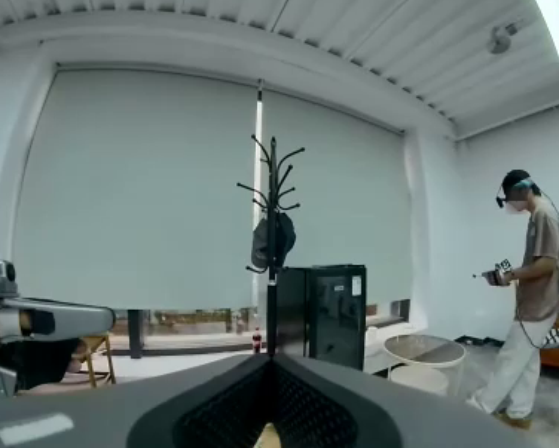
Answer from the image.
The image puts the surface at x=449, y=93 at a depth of 1.9 m.
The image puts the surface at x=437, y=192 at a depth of 2.0 m.
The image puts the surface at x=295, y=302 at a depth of 1.1 m.
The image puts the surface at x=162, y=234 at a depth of 1.3 m.
